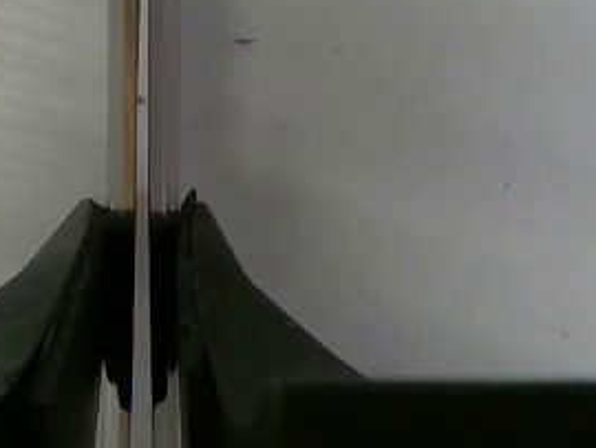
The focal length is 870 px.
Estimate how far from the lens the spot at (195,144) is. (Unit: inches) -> 6.1 inches.
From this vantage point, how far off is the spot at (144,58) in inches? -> 5.8 inches.
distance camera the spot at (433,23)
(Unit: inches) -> 6.0 inches.
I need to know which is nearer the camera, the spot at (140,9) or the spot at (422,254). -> The spot at (140,9).
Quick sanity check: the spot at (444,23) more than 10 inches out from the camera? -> No.
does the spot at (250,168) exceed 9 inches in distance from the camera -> No.
